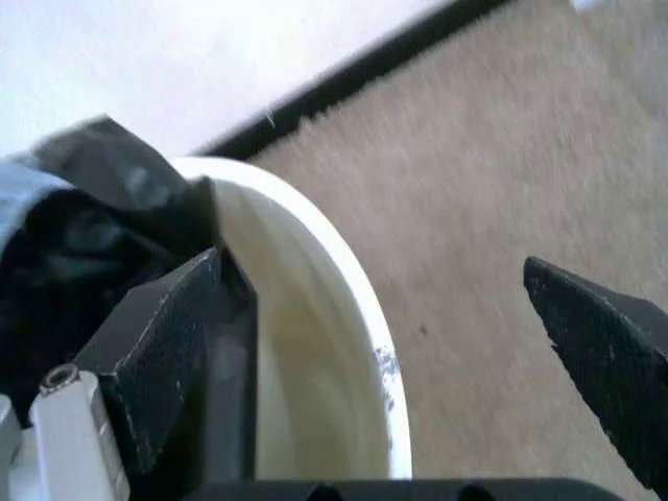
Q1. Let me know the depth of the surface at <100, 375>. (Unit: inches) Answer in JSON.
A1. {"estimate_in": 2.7}

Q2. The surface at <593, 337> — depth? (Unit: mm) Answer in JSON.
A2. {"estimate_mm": 85}

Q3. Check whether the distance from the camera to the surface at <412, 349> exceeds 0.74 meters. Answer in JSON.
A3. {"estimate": false}

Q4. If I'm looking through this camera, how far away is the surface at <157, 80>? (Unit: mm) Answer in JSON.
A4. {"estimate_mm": 431}

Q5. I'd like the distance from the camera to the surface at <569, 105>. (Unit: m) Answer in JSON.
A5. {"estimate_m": 0.465}

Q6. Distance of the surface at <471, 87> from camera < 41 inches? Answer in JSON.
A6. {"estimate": true}

